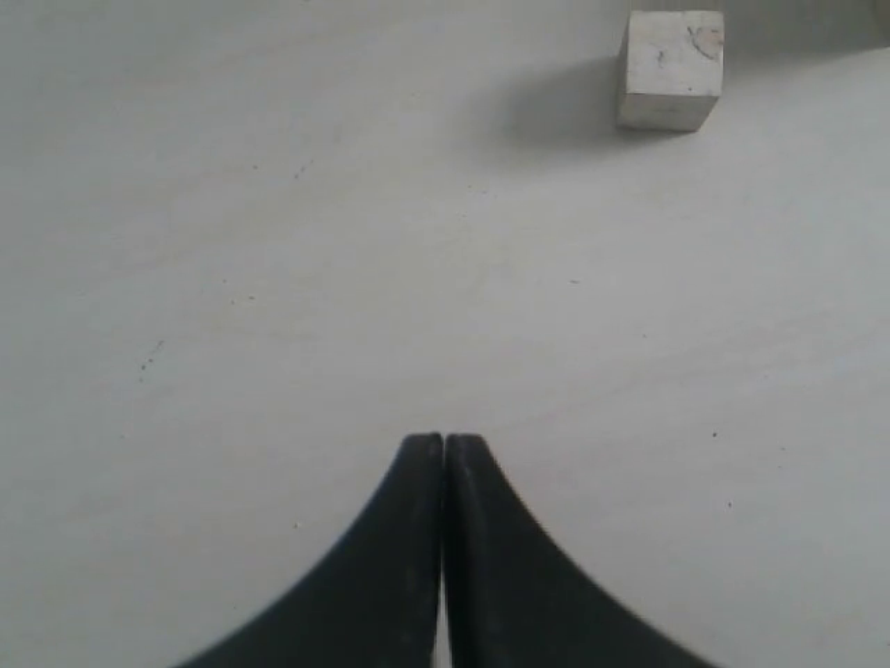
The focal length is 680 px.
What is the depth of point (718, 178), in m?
0.326
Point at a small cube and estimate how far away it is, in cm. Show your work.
Position in the image: (672, 49)
Endpoints: (620, 69), (721, 72)
Span in pixels = √((721 - 620)² + (72 - 69)²) = 101 px
Actual span ≈ 4.2 cm
Distance from the camera = focal length × actual span / span in pixels = 680 × 4.2 / 101 = 28.3 cm
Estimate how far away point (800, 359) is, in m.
0.309
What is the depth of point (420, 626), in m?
0.065
